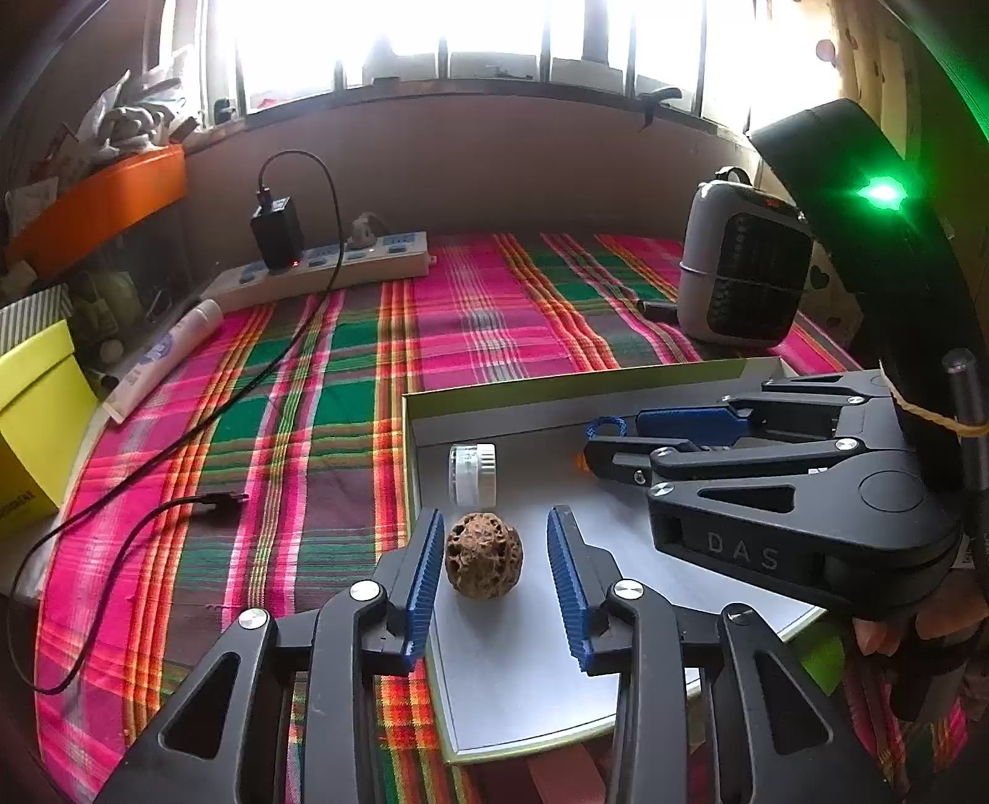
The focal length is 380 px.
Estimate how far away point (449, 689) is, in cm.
10.9
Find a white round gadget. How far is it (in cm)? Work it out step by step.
Position in the image: (471, 462)
Opposite edges: (449, 475), (496, 475)
Apparent size = 496 - 449 = 47 px
Physical size ≈ 1.9 cm
Depth = focal length × physical size / apparent size = 380 × 1.9 / 47 = 15.4 cm
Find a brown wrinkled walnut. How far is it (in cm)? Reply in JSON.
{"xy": [482, 545], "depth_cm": 12.4}
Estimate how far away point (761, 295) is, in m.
0.230
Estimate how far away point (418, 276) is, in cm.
34.7
